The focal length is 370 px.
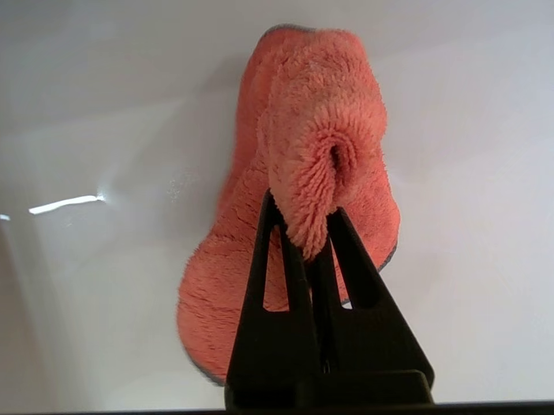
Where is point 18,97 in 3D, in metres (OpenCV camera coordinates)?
(-0.126, -0.054, 0.180)

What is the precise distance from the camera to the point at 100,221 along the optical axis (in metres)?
0.189

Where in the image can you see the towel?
[319, 144]

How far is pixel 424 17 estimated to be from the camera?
21.3 cm

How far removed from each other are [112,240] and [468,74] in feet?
0.730

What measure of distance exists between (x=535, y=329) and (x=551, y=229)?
0.067 metres

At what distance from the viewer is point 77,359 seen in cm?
19.3

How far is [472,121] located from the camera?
8.82 inches

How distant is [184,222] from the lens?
196 millimetres

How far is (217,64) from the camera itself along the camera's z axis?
0.192m

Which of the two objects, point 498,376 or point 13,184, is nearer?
point 13,184

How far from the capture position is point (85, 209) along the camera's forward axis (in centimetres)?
18.8

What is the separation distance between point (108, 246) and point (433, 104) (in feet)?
0.650

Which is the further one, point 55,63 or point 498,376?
point 498,376

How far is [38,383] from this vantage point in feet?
0.627

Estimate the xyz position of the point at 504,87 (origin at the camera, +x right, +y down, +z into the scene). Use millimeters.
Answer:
(138, -73, 226)

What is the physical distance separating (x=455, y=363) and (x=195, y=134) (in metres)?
0.209
